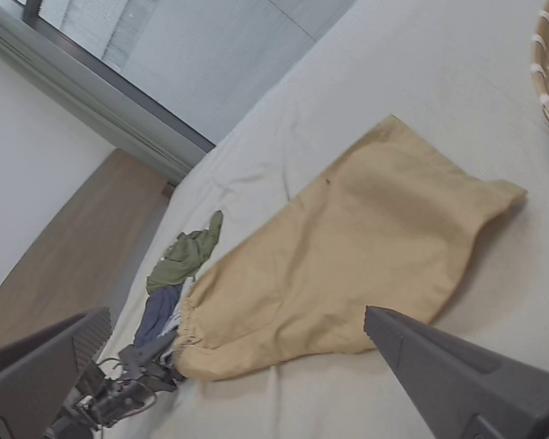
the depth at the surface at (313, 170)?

48 centimetres

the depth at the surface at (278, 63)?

139 centimetres

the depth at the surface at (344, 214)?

34 centimetres

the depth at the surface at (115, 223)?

125 centimetres

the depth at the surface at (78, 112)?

137 centimetres

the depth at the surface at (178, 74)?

146 centimetres

